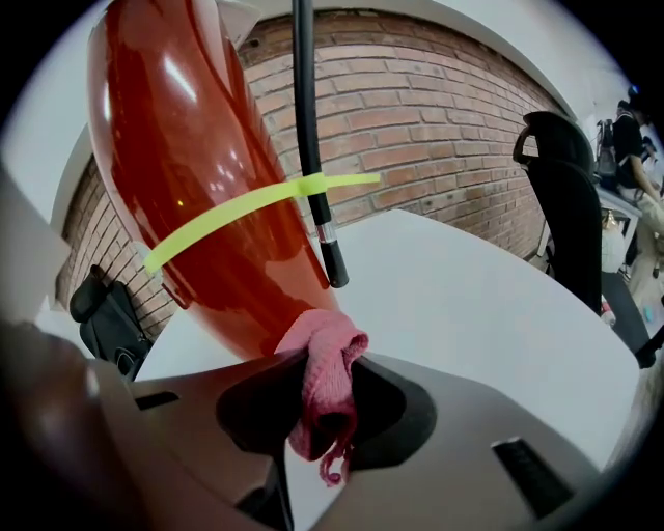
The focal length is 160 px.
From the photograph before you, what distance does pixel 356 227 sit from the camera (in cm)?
43.4

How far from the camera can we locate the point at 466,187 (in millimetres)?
452

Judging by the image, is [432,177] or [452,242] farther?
[432,177]

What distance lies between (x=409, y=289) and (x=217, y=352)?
31.7cm

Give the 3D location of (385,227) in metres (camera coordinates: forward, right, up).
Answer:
(0.377, 0.141, 0.114)

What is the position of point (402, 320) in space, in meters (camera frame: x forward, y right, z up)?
(0.169, 0.084, -0.056)

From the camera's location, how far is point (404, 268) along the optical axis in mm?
238

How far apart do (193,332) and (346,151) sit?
1.938ft

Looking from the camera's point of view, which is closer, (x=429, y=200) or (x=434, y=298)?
(x=434, y=298)

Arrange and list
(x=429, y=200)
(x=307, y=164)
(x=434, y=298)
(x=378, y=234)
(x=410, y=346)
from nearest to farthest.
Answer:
(x=307, y=164)
(x=410, y=346)
(x=434, y=298)
(x=378, y=234)
(x=429, y=200)

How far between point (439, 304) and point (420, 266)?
8.0 centimetres

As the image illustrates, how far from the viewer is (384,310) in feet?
0.623

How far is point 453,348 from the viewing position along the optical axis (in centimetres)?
12.0

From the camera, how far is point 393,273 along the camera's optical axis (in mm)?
238

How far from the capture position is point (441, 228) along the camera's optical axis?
0.921 ft

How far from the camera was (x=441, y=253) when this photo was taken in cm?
22.9

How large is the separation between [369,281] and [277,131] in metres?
0.429
